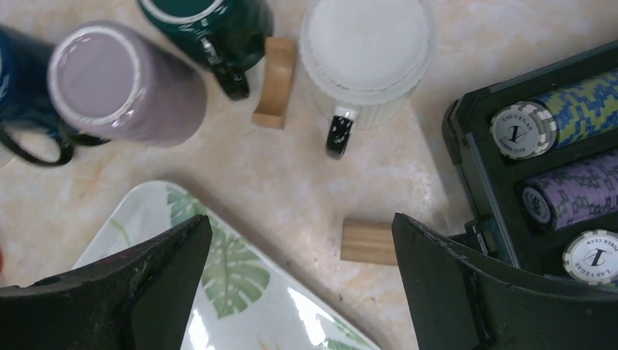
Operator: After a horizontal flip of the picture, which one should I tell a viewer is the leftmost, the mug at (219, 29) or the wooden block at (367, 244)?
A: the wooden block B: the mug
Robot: A
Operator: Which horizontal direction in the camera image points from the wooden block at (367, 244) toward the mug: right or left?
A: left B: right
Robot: A
